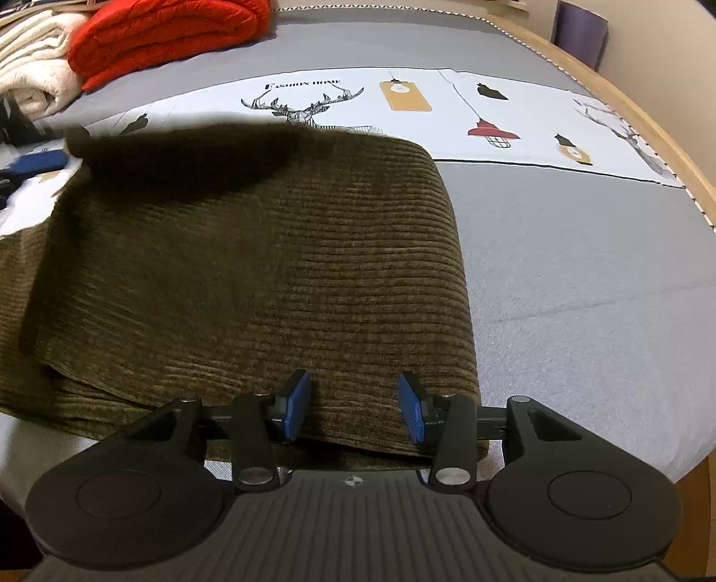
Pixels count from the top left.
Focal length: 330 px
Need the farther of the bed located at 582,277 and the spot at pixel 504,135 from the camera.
My answer is the spot at pixel 504,135.
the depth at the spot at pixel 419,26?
It's about 74.6 cm away.
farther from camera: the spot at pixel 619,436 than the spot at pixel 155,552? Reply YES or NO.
YES
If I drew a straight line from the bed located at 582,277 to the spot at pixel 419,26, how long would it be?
About 93.8 cm apart.
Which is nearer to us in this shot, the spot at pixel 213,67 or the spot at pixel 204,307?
The spot at pixel 204,307, I think.
